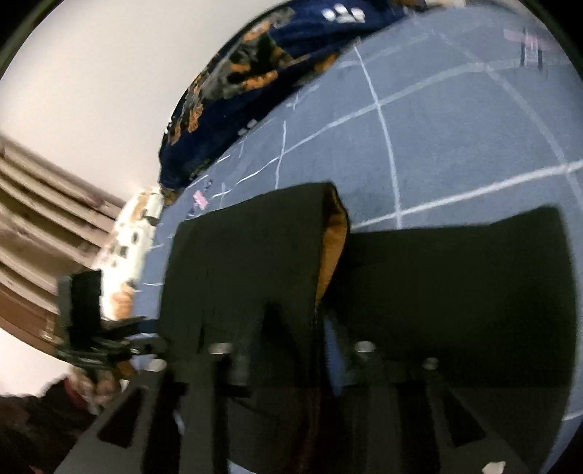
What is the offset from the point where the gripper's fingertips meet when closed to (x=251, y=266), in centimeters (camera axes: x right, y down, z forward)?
(-2.6, -2.4, 1.5)

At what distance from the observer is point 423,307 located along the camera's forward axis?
0.304ft

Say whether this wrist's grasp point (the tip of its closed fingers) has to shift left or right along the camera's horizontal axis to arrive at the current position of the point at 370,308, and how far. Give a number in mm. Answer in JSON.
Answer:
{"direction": "right", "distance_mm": 41}

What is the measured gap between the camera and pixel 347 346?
8.0cm

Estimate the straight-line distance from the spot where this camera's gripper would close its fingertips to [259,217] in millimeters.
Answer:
64

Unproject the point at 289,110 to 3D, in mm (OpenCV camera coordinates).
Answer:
(-1, -201, 286)

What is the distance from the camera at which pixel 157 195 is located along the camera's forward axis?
75.3 centimetres

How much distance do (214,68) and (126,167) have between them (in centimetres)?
69.2

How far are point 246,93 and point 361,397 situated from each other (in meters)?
0.41

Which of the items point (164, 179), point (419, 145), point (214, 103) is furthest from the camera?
point (164, 179)

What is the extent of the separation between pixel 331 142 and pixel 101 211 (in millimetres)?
1292

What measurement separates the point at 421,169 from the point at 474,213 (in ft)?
0.15

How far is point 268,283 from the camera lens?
13.0 cm

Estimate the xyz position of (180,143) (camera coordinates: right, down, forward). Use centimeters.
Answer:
(-25.6, -24.2, 43.9)

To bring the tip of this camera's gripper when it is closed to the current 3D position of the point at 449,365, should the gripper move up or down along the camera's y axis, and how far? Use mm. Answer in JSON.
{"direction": "down", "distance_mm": 18}

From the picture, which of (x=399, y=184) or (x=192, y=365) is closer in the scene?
(x=192, y=365)

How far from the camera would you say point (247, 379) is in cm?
6.7

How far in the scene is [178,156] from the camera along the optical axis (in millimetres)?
465

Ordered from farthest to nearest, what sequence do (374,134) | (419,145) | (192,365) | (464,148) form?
(374,134), (419,145), (464,148), (192,365)

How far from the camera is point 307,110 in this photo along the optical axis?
247mm

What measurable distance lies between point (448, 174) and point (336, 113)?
0.15 metres

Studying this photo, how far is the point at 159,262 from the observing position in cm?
48.3

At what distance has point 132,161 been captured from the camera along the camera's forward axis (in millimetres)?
726

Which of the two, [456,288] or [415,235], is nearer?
[456,288]

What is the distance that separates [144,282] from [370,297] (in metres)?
0.64

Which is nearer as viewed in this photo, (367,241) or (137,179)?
(367,241)

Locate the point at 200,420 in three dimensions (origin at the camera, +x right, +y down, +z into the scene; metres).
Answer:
(-0.024, 0.047, 0.044)
